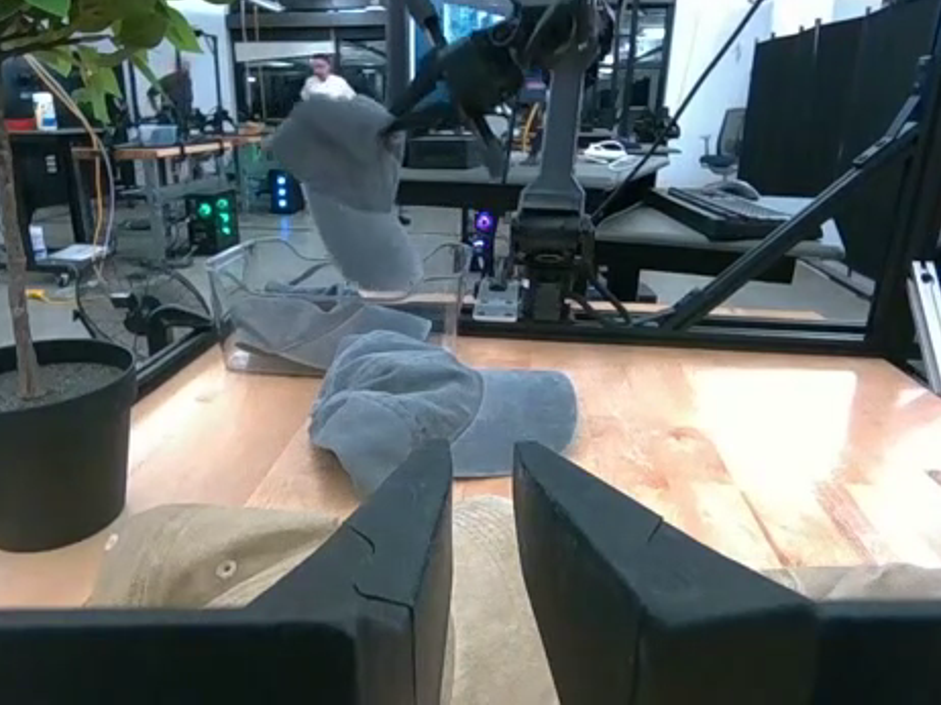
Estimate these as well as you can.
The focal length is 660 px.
- the hat at (400, 398) horizontal side vs hand: left
- the hat at (400, 398) offset from the gripper tips along pointing direction (metres): 0.334
